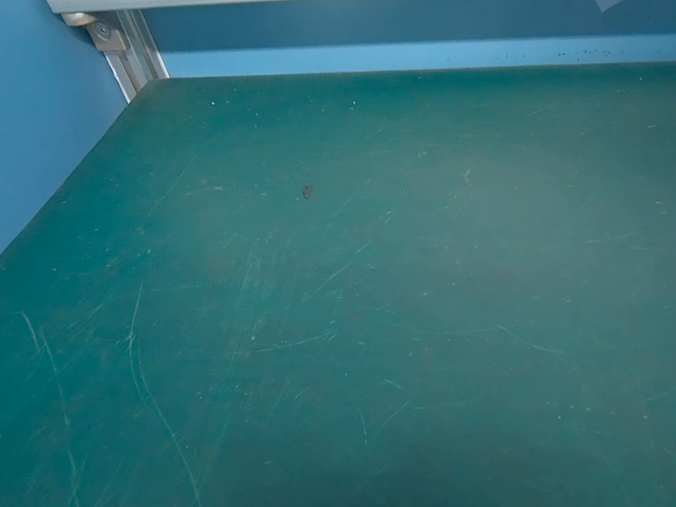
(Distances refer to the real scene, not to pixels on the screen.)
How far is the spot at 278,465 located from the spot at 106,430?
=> ~79mm.
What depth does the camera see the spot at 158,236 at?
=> ~275mm.
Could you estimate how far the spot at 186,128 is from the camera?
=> ~358mm.
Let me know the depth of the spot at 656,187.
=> ~232mm.
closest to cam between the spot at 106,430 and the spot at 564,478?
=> The spot at 564,478.
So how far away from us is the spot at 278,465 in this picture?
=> ~170mm.
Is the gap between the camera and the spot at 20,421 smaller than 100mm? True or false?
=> False.
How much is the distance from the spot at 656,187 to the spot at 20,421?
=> ~339mm.
